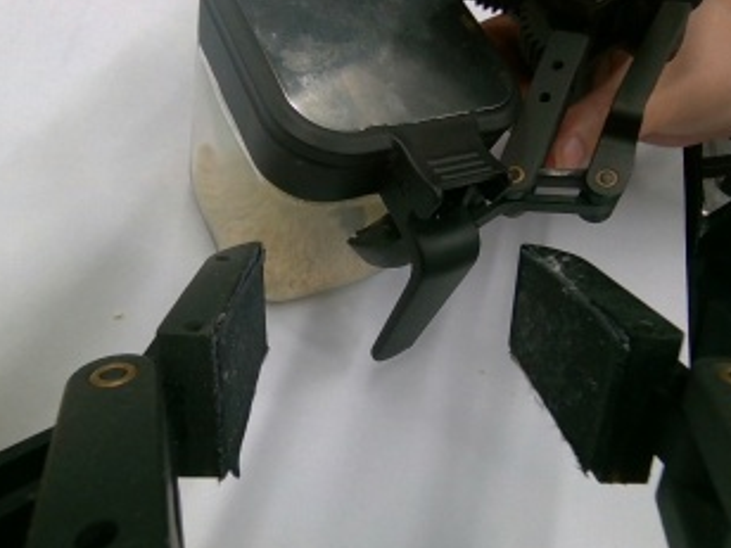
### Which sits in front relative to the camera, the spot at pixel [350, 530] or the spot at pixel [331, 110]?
the spot at pixel [331, 110]

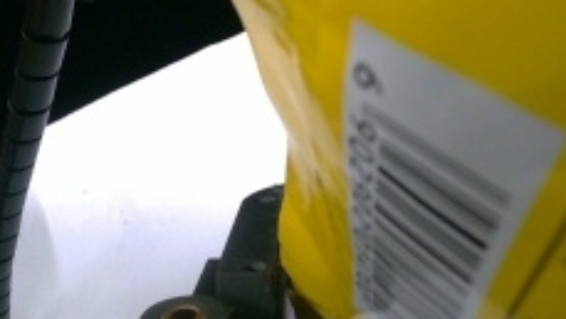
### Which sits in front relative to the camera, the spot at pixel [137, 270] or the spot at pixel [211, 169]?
the spot at pixel [137, 270]

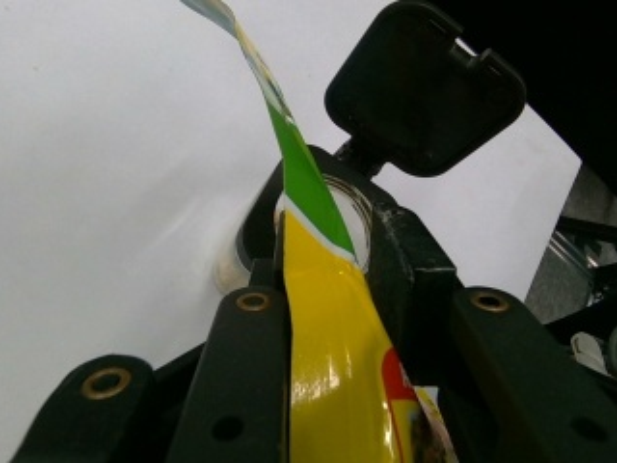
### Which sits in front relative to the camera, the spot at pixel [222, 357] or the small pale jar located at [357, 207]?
the spot at pixel [222, 357]

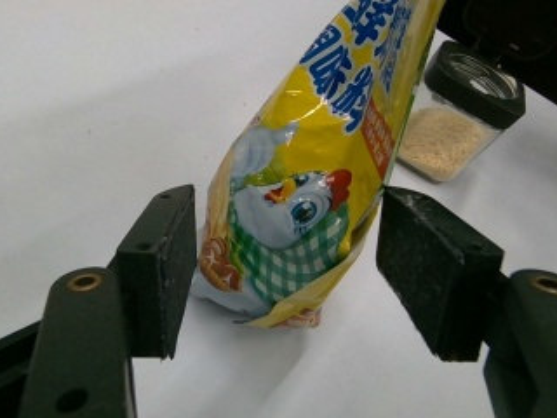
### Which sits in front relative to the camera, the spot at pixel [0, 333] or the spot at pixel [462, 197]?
the spot at pixel [0, 333]

